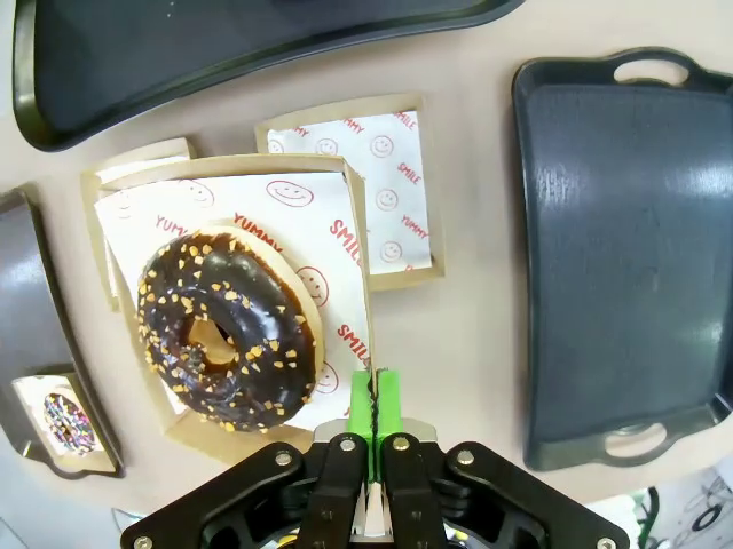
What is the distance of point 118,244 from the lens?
155 mm

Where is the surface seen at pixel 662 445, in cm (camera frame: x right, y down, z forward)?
(33.5, 18.3, 36.3)

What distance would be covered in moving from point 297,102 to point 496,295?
23.7 cm

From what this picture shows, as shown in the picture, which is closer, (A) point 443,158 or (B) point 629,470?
(A) point 443,158

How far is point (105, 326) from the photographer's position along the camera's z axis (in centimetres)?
39.8

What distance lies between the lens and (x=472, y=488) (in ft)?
0.292

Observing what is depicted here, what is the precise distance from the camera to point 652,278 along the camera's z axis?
330 millimetres

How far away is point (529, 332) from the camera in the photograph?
343mm

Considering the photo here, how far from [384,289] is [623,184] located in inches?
9.20

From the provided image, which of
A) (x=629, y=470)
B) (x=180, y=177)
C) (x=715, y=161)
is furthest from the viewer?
(x=629, y=470)

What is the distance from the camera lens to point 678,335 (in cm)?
34.5

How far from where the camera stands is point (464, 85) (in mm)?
301

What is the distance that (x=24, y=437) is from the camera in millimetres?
481

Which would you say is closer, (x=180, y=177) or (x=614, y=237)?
(x=180, y=177)

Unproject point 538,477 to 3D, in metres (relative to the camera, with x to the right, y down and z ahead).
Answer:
(0.196, 0.221, 0.413)

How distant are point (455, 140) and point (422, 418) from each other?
264mm

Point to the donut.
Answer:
(223, 334)

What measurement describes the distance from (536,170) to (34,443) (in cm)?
78.5
